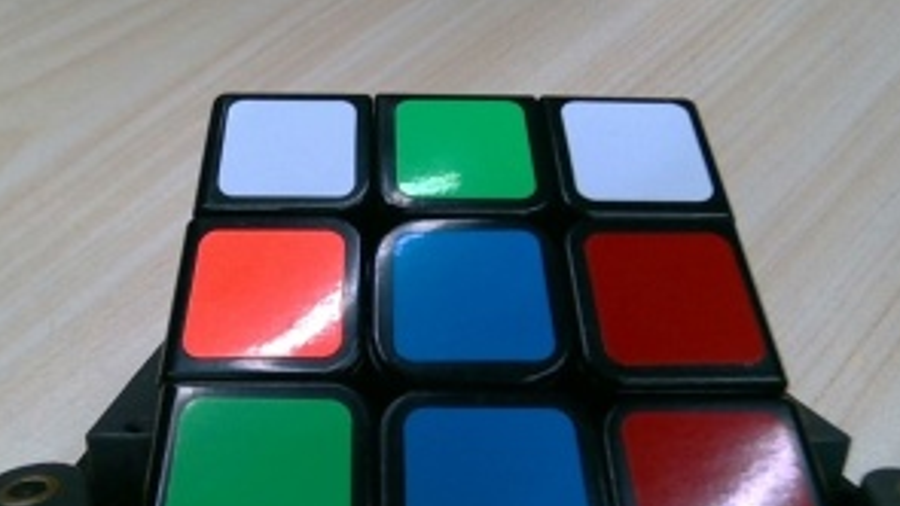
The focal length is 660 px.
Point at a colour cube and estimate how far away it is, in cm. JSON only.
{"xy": [486, 464], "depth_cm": 6.2}
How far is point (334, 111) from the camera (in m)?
0.08
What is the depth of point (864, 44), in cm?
16.6
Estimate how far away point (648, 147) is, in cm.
8.0
